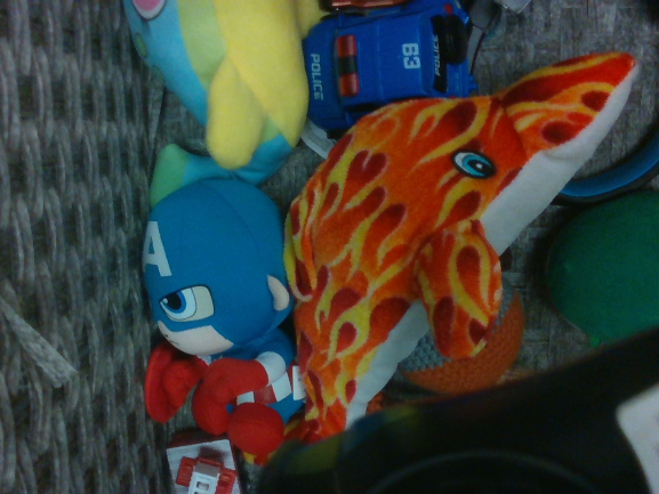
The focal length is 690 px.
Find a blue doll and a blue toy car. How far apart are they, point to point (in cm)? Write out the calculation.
Blue doll: at (214, 257), depth ~ 35.6 cm
Blue toy car: at (392, 70), depth ~ 34.6 cm
Offset across the image ~ 13.0 cm
Depth offset = 35.6 - 34.6 = 1.0 cm
Distance = sqrt(offset across the image**2 + depth offset**2) = sqrt(13.0**2 + 1.0**2) = 13.0 cm
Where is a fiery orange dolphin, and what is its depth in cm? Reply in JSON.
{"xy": [420, 217], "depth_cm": 31.1}
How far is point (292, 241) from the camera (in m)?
0.364
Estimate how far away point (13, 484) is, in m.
0.271
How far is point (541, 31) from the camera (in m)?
0.365
